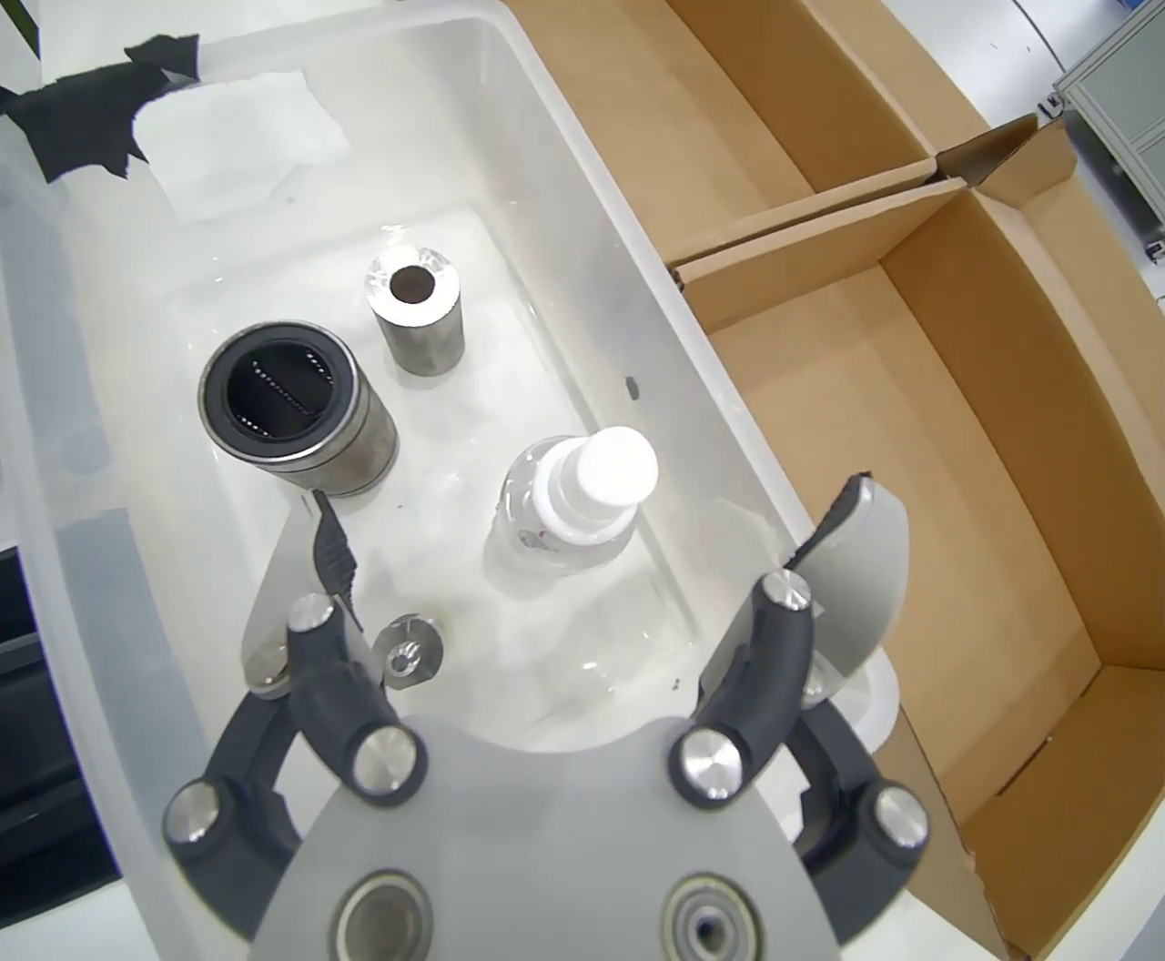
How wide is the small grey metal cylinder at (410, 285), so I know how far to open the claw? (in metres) 0.034 m
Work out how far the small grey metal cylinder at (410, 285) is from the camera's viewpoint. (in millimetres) 184 mm
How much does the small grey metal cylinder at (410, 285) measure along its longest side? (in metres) 0.058 m
